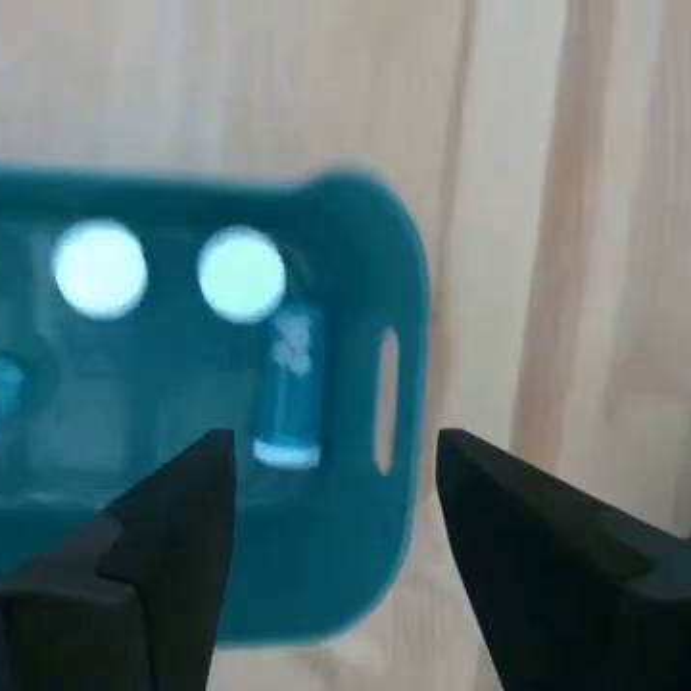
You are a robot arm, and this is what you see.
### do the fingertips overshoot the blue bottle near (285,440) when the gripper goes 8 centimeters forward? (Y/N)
N

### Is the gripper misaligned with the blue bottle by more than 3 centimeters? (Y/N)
Y

